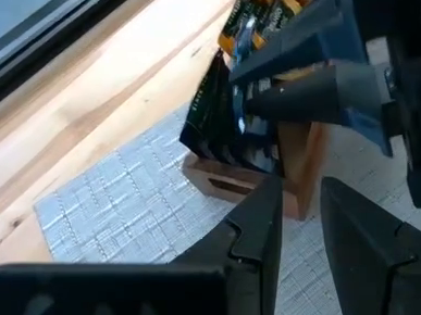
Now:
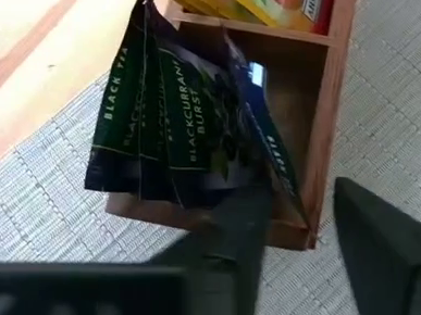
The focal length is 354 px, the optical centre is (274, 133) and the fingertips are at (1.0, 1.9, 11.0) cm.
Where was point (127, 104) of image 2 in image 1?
[205, 105]
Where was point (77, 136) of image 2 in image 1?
[158, 144]
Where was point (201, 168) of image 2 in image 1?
[243, 144]
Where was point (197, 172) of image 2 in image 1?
[238, 148]
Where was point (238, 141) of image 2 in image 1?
[263, 138]
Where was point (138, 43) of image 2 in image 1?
[214, 74]
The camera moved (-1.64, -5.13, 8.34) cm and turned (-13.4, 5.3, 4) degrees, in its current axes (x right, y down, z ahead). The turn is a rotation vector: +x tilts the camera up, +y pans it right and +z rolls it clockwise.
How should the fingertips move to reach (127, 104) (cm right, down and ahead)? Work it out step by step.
In image 1: (205, 105)
Lens distortion: small
Without the rotation = (205, 105) rotated by (13.4, -5.3, -4) degrees = (161, 23)
Disparity in y = 23 − 104 = -81 px
Pixels from centre = 23 − 133 = -110 px
Depth = (focal length × move down − pixels from centre × move ahead) ÷ disparity = (354 × (-5.13) − (-110) × 8.34) ÷ (-81) = (-1816.02 − (-917.4)) ÷ (-81) = -898.62 ÷ (-81) = 11.1 cm
Right of the camera = (x − centre x) × depth ÷ focal length = (127 − 274) × 11.1 ÷ 354 = -4.6 cm
Down from the camera = (y − centre y) × depth ÷ focal length = (104 − 133) × 11.1 ÷ 354 = -0.9 cm
Offset = (right, down, depth) − fingertips = (-4.6, -0.9, 11.1) − (1.0, 1.9, 11.0) = (-5.6, -2.8, 0.1) cm
Between the fingers? no
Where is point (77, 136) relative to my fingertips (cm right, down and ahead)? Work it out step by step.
In image 1: (158, 144)
Lens distortion: small
Without the rotation = (158, 144) rotated by (13.4, -5.3, -4) degrees = (116, 69)
Disparity in y = 69 − 136 = -67 px
Pixels from centre = 69 − 133 = -64 px
Depth = (focal length × move down − pixels from centre × move ahead) ÷ disparity = (354 × (-5.13) − (-64) × 8.34) ÷ (-67) = (-1816.02 − (-533.76)) ÷ (-67) = -1282.26 ÷ (-67) = 19.1 cm
Right of the camera = (x − centre x) × depth ÷ focal length = (77 − 274) × 19.1 ÷ 354 = -10.6 cm
Down from the camera = (y − centre y) × depth ÷ focal length = (136 − 133) × 19.1 ÷ 354 = 0.2 cm
Offset = (right, down, depth) − fingertips = (-10.6, 0.2, 19.1) − (1.0, 1.9, 11.0) = (-11.6, -1.7, 8.1) cm
Between the fingers? no
